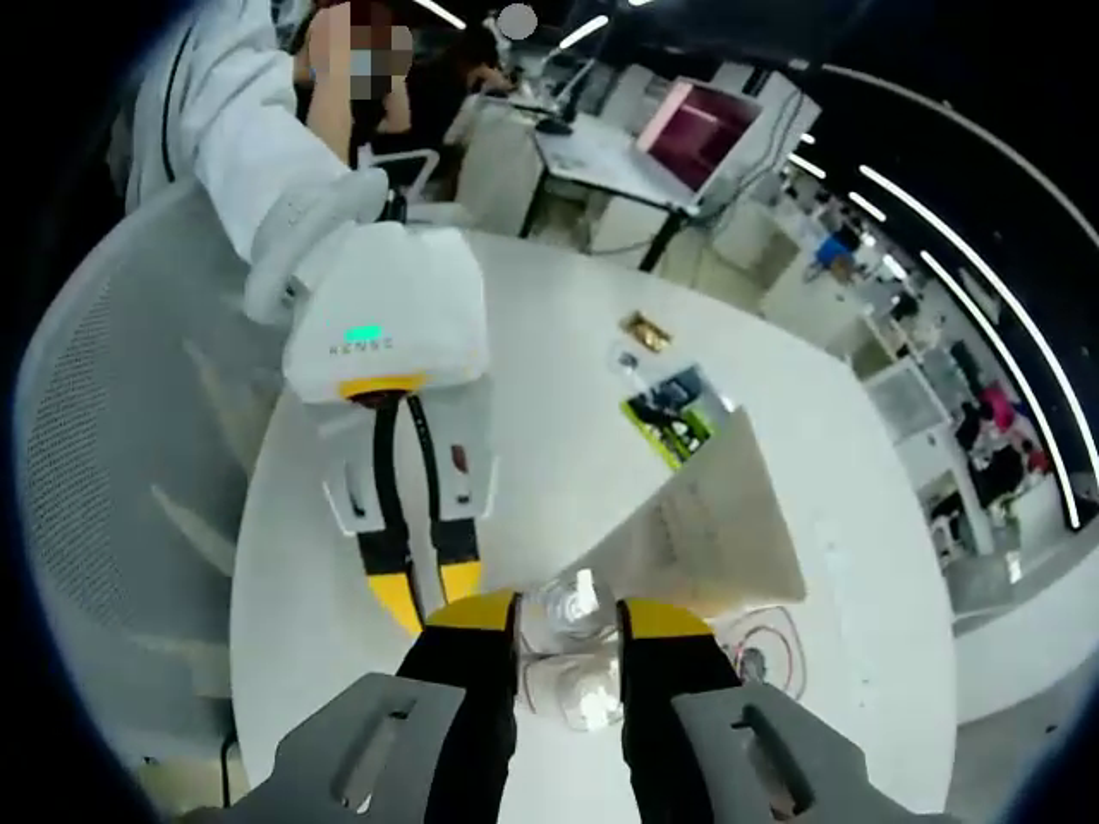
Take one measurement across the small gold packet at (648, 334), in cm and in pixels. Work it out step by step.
Physical size ~ 6.0 cm
Edge pixels: (628, 318), (665, 347)
Size in pixels = sqrt((665 - 628)**2 + (347 - 318)**2) = 47 px
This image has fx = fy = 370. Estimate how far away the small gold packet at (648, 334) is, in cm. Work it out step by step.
Distance from the camera = focal length * physical size / size in pixels = 370 * 6.0 / 47 = 47.2 cm
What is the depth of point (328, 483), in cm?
13.6
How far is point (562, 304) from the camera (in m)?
0.426
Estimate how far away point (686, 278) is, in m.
2.386
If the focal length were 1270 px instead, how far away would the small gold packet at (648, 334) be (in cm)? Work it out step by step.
Distance from the camera = focal length * physical size / size in pixels = 1270 * 6.0 / 47 = 162.1 cm
